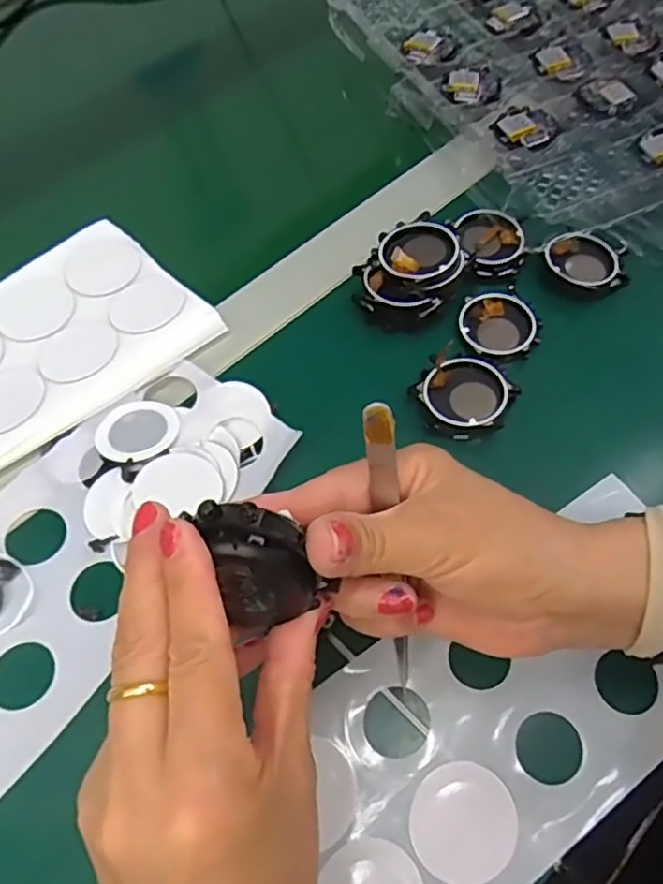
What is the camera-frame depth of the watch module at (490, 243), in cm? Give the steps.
Opposite edges: (460, 243), (525, 243)
True span across the view ≈ 4.0 cm
Span in pixels = 525 - 460 = 65 px
Focal length ≈ 670 px
Distance from the camera = focal length × true span / span in pixels = 670 × 4.0 / 65 = 41.2 cm
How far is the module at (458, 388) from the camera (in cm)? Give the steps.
Opposite edges: (422, 374), (502, 423)
True span across the view ≈ 5.1 cm
Span in pixels = √((502 - 422)² + (423 - 374)²) = 94 px
Distance from the camera = focal length × true span / span in pixels = 670 × 5.1 / 94 = 36.4 cm
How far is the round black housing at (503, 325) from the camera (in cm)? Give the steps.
Opposite edges: (457, 325), (540, 325)
True span across the view ≈ 4.9 cm
Span in pixels = 540 - 457 = 83 px
Distance from the camera = focal length × true span / span in pixels = 670 × 4.9 / 83 = 39.6 cm
